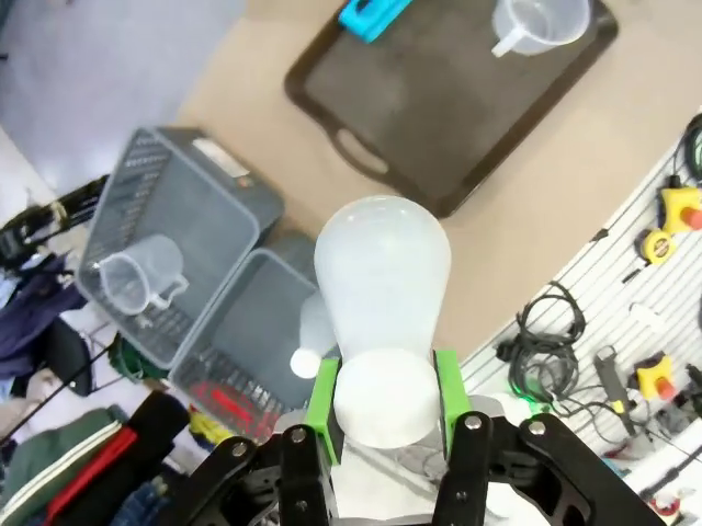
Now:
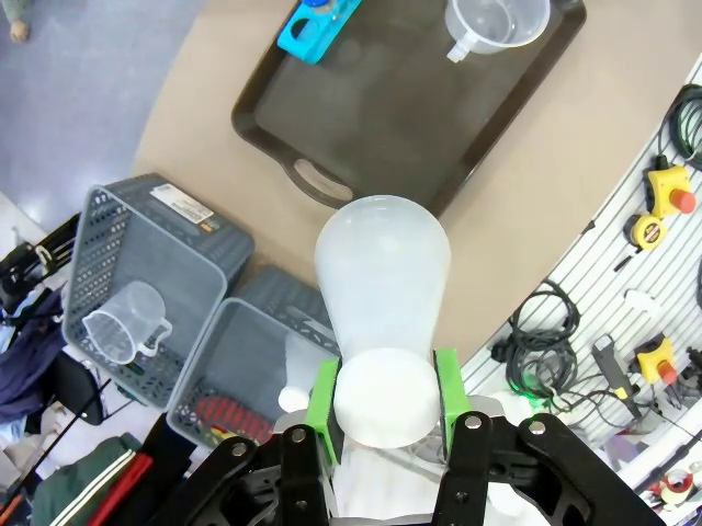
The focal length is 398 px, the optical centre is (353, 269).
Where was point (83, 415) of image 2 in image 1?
[72, 385]
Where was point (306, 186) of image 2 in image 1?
[346, 155]
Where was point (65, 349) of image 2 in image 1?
[62, 314]
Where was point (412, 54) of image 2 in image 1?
[460, 46]
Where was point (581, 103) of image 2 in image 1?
[607, 111]
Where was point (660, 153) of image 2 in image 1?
[675, 174]
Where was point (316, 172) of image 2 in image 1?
[356, 144]
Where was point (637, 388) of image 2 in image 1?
[634, 404]
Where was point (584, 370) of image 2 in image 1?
[584, 380]
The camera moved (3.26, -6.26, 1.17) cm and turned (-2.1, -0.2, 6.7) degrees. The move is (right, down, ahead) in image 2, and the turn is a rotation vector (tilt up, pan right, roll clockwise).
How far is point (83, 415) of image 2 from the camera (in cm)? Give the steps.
Match in image 1: (72, 385)
Lens distortion: too large to triangulate
Estimated depth ≈ 160.2 cm
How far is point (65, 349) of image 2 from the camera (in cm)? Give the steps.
Match in image 1: (62, 314)
Lens distortion: too large to triangulate
Estimated depth ≈ 153.1 cm
